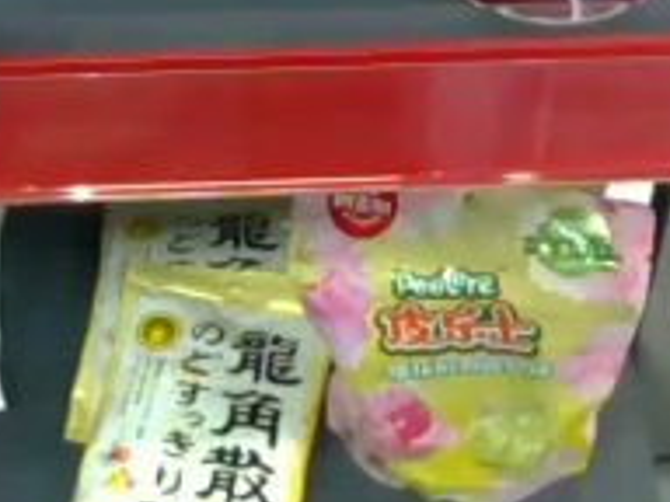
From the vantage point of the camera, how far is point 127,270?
2.379 ft

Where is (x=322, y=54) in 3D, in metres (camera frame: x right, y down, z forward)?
(-0.004, -0.050, 0.285)

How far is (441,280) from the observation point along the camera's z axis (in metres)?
0.560

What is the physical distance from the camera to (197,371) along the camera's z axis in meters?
0.682

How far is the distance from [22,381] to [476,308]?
30.1 centimetres

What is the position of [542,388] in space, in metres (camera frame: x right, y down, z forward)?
(0.104, 0.069, 0.588)

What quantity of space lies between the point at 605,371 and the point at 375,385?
11.7 centimetres

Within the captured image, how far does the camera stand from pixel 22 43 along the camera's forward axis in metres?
0.286

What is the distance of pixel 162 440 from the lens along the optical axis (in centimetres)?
65.8

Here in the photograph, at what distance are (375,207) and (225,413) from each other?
0.178m

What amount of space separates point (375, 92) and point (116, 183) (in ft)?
0.237

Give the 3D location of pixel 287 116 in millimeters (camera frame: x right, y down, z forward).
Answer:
(-13, -34, 292)

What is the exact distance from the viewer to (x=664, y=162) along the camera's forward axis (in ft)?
0.994

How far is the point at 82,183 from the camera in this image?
0.985ft

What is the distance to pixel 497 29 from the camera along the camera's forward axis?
0.934ft

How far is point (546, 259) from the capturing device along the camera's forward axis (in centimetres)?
54.3

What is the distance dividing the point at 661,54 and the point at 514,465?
38.3 cm

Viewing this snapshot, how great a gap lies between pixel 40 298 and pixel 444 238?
0.310 metres
